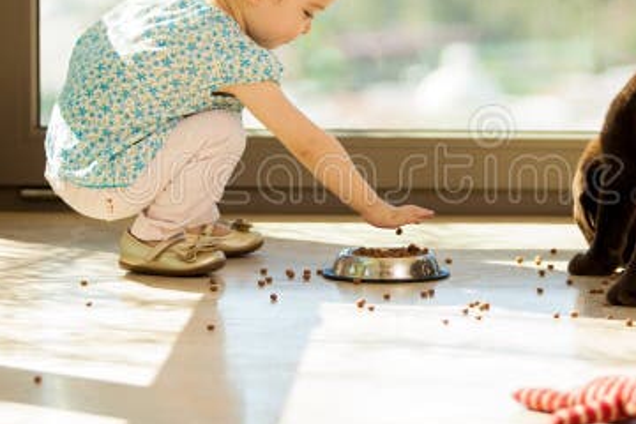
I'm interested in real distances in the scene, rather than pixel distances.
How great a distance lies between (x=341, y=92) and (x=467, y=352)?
126cm

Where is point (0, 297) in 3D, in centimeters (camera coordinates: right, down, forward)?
(-48, 13, 320)

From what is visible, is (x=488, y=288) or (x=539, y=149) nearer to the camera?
(x=488, y=288)

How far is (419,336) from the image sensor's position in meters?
2.94

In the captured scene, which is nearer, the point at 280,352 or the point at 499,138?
the point at 280,352

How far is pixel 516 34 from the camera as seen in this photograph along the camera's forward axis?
13.1 ft

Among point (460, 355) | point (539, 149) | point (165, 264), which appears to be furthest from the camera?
point (539, 149)

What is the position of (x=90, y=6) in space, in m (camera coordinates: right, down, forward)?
(-0.44, -0.40, 4.03)

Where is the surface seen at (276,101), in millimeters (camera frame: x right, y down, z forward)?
(-68, -180, 3408)

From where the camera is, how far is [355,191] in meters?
3.42

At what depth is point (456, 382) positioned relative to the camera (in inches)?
105

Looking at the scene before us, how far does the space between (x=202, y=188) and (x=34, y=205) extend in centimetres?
67

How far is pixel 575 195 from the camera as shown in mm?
3380

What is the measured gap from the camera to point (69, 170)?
3498 millimetres

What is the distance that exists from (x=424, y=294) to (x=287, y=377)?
603 millimetres

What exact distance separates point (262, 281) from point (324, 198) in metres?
0.69

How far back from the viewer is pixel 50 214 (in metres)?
4.00

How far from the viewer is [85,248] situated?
3634 millimetres

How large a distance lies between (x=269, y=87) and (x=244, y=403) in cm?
97

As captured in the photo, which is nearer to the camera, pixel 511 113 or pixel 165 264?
pixel 165 264

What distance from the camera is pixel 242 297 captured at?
321cm

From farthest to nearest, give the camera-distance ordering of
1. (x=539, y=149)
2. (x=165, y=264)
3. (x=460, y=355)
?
(x=539, y=149) > (x=165, y=264) > (x=460, y=355)

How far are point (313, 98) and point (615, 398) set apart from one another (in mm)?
1711
